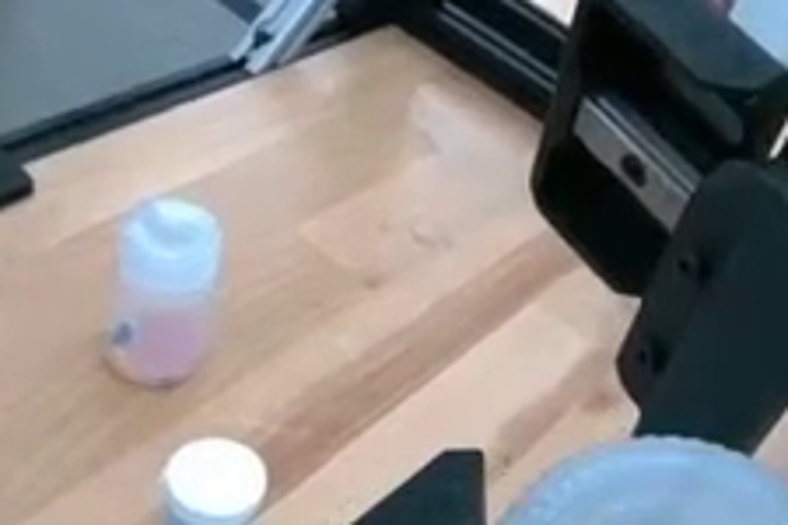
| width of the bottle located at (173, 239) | 3.0 cm |
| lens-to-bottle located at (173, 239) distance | 36.7 cm |
